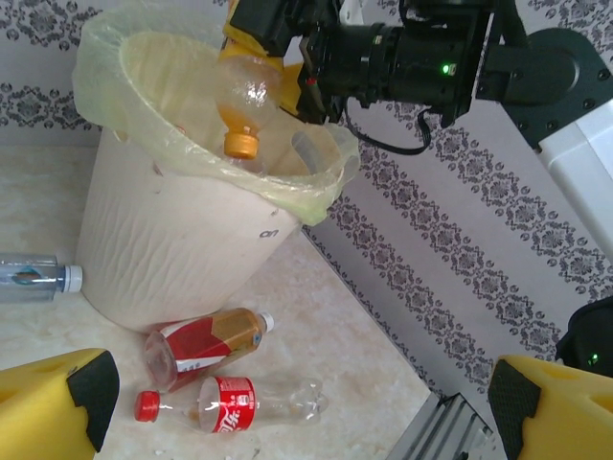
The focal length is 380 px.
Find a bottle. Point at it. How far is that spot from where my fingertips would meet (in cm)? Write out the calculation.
Where the fingertips would meet: pixel (303, 370), depth ≈ 9.4 cm
Bottle: pixel (31, 278), depth ≈ 41.8 cm
Forward = object depth − fingertip depth = 41.8 − 9.4 = 32.4 cm
Right of the fingertips ≈ -30.3 cm
Down from the fingertips ≈ 1.7 cm
Total distance = √(forward² + right² + down²) = √(32.4² + (-30.3)² + 1.7²) = 44.4 cm
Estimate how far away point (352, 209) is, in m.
0.863
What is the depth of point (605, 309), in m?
0.335
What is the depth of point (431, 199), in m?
0.750
